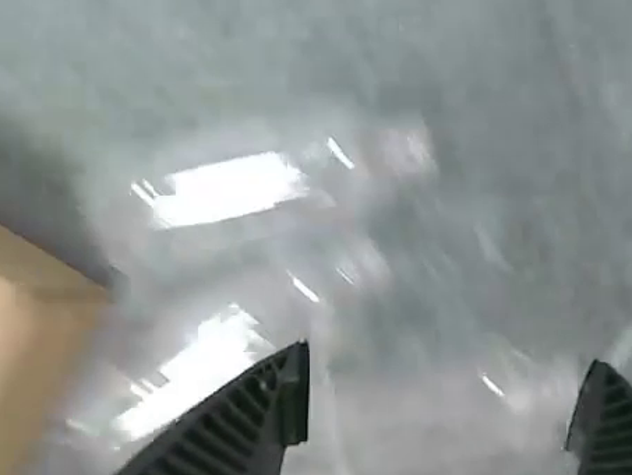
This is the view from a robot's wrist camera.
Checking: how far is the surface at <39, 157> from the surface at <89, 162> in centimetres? 2.1 centimeters
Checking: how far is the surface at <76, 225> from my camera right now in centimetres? 25.1 centimeters
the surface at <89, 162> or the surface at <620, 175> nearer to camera The surface at <620, 175>
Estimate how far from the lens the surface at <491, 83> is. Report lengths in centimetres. 21.8 centimeters
